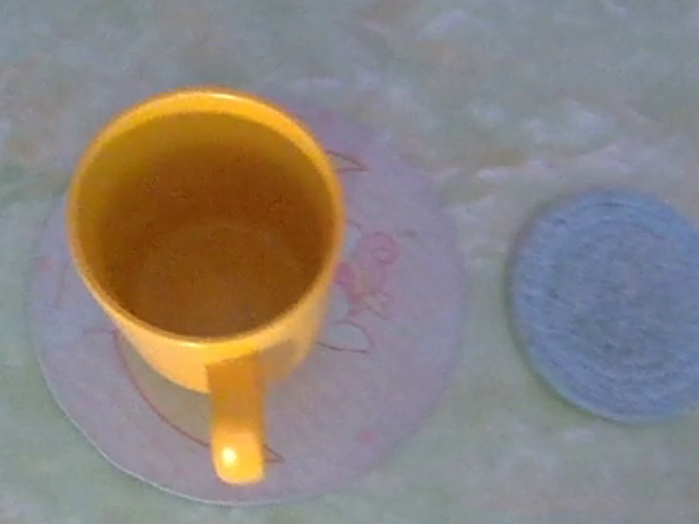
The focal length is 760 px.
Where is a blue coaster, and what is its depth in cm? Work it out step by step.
Pixel: (621, 307)
Edges: (621, 189), (621, 420)
Span in the image = 420 − 189 = 231 px
True span ≈ 10.8 cm
Distance from the camera = focal length × true span ÷ span in the image = 760 × 10.8 ÷ 231 = 35.5 cm
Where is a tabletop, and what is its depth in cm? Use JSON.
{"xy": [353, 24], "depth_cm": 35.8}
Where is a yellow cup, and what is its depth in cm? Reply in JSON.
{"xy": [210, 264], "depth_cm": 31.5}
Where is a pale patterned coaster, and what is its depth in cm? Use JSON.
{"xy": [391, 322], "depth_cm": 32.6}
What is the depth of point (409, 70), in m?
0.356
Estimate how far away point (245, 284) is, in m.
0.315
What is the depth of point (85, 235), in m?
0.223
